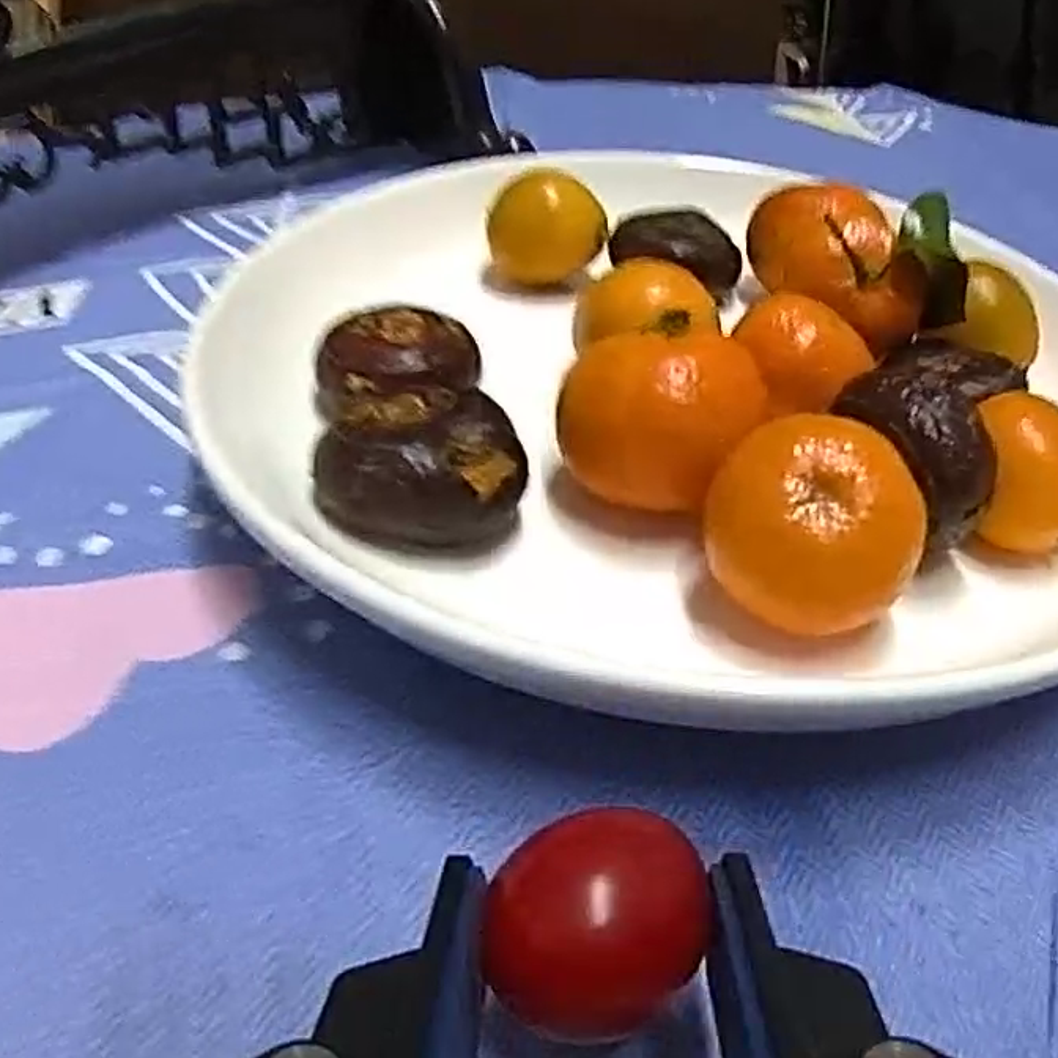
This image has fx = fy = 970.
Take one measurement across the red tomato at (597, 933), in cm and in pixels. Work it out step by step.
True size ≈ 2.9 cm
Opposite edges: (597, 808), (597, 1043)
Size in pixels = 1043 − 808 = 235 px
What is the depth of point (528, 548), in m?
0.200
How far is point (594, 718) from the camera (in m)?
0.180
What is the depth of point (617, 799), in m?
0.168
